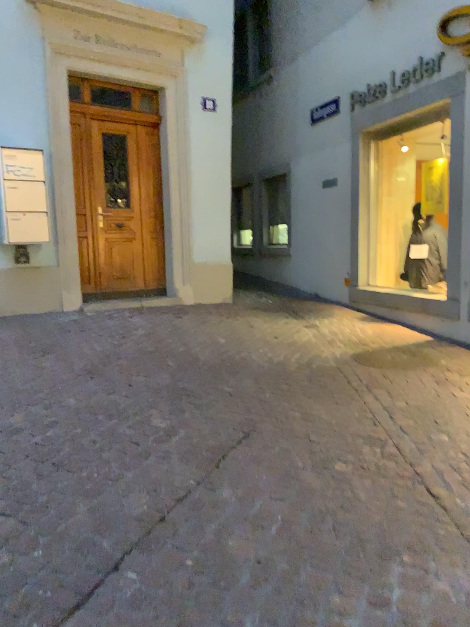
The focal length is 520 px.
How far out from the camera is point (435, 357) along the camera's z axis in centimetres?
447

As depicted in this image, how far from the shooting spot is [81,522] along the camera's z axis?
2.03 meters

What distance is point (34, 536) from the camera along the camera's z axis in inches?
75.9

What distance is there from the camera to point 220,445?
2.75 meters

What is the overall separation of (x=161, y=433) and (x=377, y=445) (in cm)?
118

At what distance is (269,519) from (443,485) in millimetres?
923

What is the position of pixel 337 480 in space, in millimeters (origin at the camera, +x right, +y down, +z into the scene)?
(495, 826, 2475)

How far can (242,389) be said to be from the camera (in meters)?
3.60

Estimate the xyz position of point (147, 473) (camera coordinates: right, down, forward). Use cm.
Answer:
(-41, 78, 243)

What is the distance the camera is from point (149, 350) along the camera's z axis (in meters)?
4.30

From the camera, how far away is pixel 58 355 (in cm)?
400

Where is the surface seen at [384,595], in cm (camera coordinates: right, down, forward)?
(50, 97, 174)

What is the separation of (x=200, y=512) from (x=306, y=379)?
188 cm

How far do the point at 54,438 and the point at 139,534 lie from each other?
3.08 ft

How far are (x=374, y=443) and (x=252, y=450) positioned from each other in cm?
71

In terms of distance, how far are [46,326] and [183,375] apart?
70.1 inches

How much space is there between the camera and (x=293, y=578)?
180 cm

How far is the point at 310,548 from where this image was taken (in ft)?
6.43
